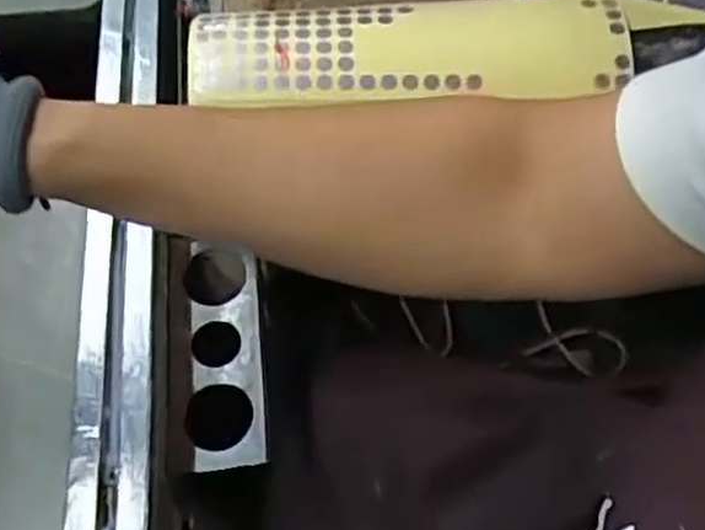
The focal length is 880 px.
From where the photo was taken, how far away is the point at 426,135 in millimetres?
351

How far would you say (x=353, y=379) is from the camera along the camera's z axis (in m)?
0.578

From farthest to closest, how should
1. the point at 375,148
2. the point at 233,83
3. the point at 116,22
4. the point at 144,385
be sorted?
the point at 116,22
the point at 233,83
the point at 144,385
the point at 375,148

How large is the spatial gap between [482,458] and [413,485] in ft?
0.151

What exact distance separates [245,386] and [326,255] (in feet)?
0.569

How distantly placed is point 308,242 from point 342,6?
257 mm

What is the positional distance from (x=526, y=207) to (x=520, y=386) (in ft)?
0.752

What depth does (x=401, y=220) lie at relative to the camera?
354 millimetres

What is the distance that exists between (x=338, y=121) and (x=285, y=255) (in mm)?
60

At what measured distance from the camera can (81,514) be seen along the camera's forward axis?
1.394ft

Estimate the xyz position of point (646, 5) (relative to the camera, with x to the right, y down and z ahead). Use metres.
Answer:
(0.194, -0.171, 0.578)

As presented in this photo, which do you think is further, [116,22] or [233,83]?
[116,22]

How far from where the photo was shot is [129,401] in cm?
45.1

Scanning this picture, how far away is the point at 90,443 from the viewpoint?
442 mm

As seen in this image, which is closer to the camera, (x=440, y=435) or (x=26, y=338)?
(x=26, y=338)

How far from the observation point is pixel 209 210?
1.150 feet

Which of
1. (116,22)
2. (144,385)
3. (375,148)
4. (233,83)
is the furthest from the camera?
(116,22)

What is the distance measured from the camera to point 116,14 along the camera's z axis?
593mm

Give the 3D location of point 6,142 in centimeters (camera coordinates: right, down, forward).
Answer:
(-12.7, -4.5, 31.8)

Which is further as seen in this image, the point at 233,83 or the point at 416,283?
the point at 233,83

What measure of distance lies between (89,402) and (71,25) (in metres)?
0.287

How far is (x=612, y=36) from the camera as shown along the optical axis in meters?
0.547

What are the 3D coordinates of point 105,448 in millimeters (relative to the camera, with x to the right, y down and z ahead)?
(-125, 92, 447)
